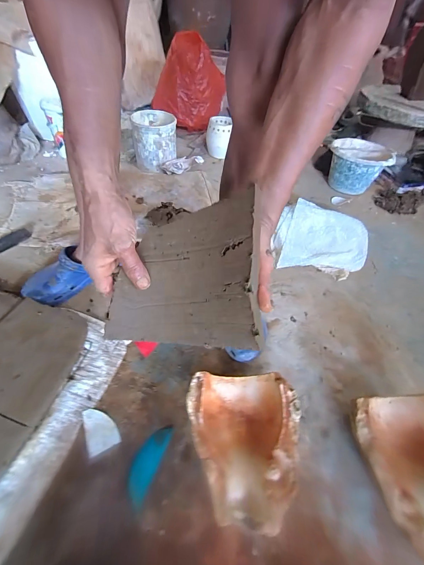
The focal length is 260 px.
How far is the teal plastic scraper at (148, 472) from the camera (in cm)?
45.8
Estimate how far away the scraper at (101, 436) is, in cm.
48.9
